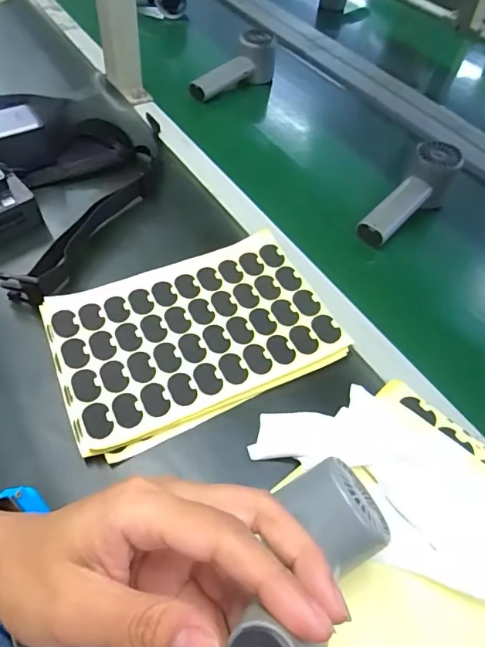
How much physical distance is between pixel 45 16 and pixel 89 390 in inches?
31.12

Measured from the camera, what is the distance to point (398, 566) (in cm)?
28.0

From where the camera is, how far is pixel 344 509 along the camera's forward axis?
9.66 inches

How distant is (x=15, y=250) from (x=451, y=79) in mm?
983

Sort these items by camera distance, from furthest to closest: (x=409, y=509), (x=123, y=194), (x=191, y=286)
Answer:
(x=123, y=194)
(x=191, y=286)
(x=409, y=509)

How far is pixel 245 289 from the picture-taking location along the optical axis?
42.1 cm

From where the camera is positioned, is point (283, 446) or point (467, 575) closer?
point (467, 575)

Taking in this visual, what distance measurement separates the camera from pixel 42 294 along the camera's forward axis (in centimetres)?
40.1

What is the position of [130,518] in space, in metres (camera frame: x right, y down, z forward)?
(-0.040, 0.070, 0.165)

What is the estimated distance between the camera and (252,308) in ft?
1.339

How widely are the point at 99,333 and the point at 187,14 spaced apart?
75.8 centimetres

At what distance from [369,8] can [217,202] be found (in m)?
0.781

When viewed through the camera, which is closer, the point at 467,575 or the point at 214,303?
the point at 467,575

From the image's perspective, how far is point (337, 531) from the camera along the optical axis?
0.244 meters

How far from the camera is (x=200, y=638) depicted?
5.55 inches

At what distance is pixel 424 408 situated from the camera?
0.348m

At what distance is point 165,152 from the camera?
555mm

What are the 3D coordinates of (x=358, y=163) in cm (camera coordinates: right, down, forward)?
(19.2, -26.5, 75.8)

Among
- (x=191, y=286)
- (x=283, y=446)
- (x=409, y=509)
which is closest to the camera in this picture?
(x=409, y=509)

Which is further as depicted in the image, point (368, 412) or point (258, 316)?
point (258, 316)

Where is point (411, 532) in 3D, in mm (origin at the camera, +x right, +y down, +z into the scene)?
(107, 133, 292)

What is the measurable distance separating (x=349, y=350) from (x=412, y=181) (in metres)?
0.251

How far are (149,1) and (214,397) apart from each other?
0.843 m
